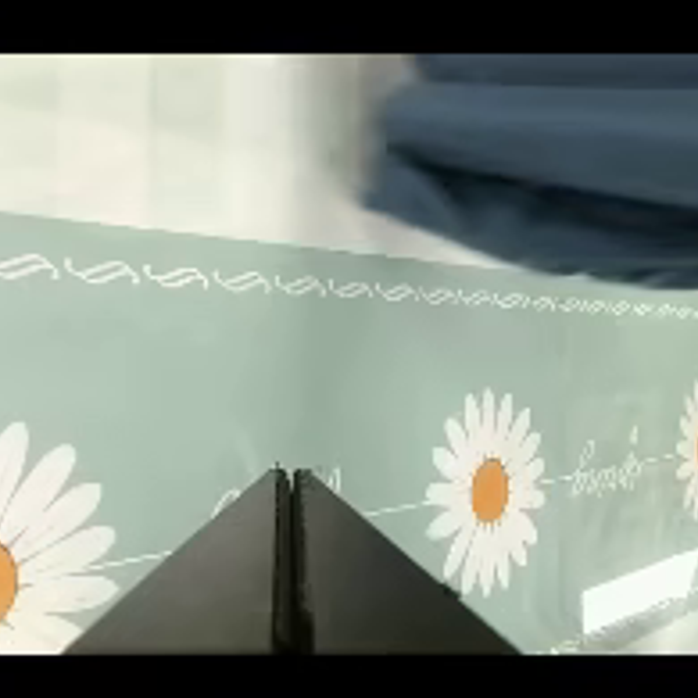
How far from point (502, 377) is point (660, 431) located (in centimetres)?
20.4

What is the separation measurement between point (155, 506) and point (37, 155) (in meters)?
0.14

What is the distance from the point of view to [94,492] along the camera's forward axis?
32.2 cm

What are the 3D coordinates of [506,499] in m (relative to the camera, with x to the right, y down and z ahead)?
(0.093, 0.089, 0.514)

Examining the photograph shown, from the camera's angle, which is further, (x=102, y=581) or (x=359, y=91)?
(x=359, y=91)

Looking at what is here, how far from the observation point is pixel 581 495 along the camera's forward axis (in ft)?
1.88

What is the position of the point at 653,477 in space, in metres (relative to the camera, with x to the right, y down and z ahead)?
(0.223, 0.095, 0.643)

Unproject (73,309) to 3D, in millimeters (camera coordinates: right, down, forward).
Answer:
(-103, -15, 317)

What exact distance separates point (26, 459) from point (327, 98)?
0.22 meters

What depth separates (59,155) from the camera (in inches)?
12.37

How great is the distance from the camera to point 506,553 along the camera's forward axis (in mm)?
513

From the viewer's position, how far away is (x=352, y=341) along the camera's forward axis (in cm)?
42.3

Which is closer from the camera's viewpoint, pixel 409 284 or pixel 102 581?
pixel 102 581

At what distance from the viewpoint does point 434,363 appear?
467mm

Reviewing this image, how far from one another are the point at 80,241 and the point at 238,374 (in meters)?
0.09

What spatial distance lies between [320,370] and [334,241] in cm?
6.3

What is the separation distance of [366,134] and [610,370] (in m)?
0.27

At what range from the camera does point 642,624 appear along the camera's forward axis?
63.0 cm

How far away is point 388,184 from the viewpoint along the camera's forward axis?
43.6cm

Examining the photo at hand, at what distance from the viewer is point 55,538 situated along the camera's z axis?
31.0 cm
